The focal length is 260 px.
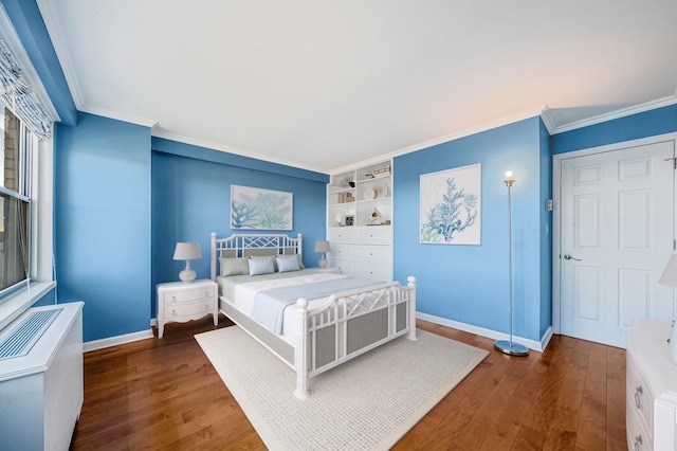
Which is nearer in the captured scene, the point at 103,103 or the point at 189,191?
the point at 103,103

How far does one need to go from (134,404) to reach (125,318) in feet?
4.71

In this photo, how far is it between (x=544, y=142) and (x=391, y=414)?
129 inches

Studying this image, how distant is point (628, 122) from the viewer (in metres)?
2.84

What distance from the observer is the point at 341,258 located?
5258 mm

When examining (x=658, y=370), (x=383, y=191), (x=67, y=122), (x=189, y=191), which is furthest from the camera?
(x=383, y=191)

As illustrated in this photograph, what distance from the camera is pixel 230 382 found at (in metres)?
2.21

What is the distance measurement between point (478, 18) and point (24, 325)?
3208 millimetres

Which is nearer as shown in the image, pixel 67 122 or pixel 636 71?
pixel 636 71

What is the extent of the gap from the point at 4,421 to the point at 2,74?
1848mm

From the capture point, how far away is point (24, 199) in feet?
7.30

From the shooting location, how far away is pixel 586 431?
5.57 feet

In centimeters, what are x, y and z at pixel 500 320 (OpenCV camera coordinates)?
(193, 113, 310)

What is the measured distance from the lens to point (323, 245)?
16.4 feet

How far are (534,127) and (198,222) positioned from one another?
180 inches

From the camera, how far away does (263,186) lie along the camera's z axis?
470 cm

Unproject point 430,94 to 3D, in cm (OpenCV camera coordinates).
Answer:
(88, -126, 251)

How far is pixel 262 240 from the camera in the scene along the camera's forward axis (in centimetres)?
466

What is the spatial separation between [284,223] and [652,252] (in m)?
4.87

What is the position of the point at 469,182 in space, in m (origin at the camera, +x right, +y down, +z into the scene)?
(1.69, -0.55, 3.38)

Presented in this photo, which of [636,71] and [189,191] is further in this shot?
[189,191]

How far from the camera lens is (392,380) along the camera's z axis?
223 cm

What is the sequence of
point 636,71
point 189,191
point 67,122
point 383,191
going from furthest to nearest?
point 383,191, point 189,191, point 67,122, point 636,71
